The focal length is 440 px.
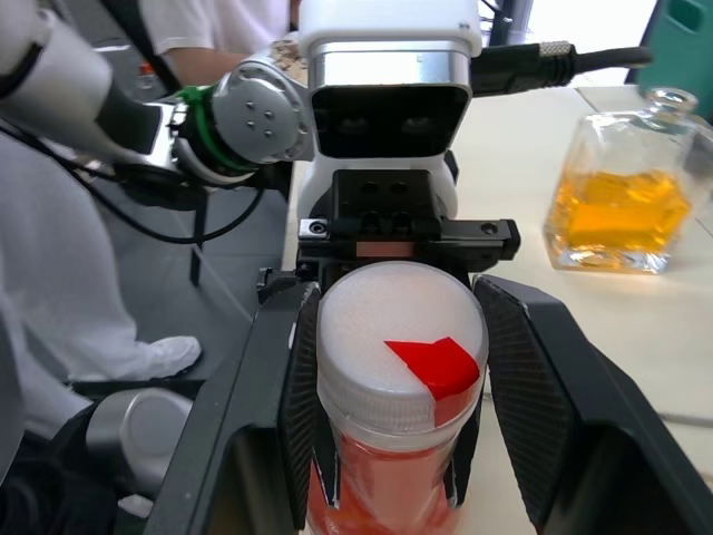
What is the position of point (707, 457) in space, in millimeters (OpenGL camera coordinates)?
(208, -113, -251)

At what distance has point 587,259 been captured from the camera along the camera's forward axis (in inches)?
13.97

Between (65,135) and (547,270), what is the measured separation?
36.2 centimetres

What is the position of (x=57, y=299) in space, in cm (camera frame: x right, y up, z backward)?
(-56.3, -6.7, -82.2)

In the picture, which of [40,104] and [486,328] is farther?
[40,104]

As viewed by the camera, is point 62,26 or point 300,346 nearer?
point 300,346

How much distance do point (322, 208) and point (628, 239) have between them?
0.289 metres

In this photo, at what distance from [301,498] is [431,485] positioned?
0.058 metres

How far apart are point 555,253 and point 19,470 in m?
0.461

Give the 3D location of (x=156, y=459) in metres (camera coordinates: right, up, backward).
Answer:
(-0.172, -0.171, -0.378)

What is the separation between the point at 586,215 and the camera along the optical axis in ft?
1.090

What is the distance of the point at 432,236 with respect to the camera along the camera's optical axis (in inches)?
5.62

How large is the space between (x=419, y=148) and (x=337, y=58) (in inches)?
1.68

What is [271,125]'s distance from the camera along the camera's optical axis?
23.7 centimetres

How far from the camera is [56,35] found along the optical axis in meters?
0.233

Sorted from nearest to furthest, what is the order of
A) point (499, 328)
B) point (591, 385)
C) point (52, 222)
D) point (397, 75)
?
point (591, 385) → point (499, 328) → point (397, 75) → point (52, 222)

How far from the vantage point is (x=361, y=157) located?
144mm

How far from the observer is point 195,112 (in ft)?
0.847

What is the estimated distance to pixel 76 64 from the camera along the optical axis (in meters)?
0.243

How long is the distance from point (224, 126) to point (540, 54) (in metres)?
0.175

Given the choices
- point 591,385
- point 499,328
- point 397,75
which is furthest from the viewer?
point 397,75

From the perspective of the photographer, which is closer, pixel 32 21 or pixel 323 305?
pixel 323 305

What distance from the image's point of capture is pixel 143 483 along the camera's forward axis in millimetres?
363
